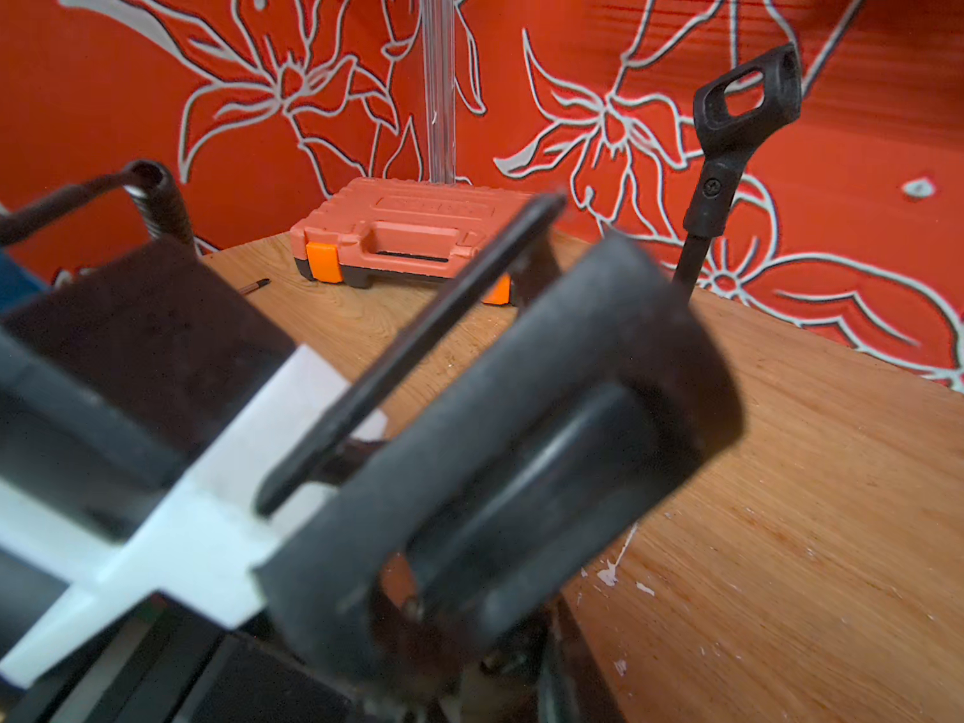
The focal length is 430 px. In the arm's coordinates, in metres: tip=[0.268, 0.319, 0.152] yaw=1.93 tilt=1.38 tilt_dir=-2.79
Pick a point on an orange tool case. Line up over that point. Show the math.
Orange tool case: at (386, 227)
Spot straight below the gripper: (488, 618)
Offset right in the image ~ -0.111 m
Offset up in the image ~ 0.422 m
Image right, in the arm's axes = (cos(yaw), sin(yaw)) = (cos(1.93), sin(1.93)) = (-0.352, 0.936)
Image up, in the arm's axes = (-sin(yaw), cos(yaw)) = (-0.936, -0.352)
Move = offset right * image right + offset up * image up = -0.111 * (-0.352, 0.936) + 0.422 * (-0.936, -0.352) = (-0.356, -0.252) m
Target = tip + move = (0.268, 0.319) + (-0.356, -0.252) = (-0.088, 0.067) m
Length of the move = sqrt((-0.356)**2 + (-0.252)**2) = 0.436 m
Already lined up (within 0.02 m)? 0.436 >= 0.02, so no
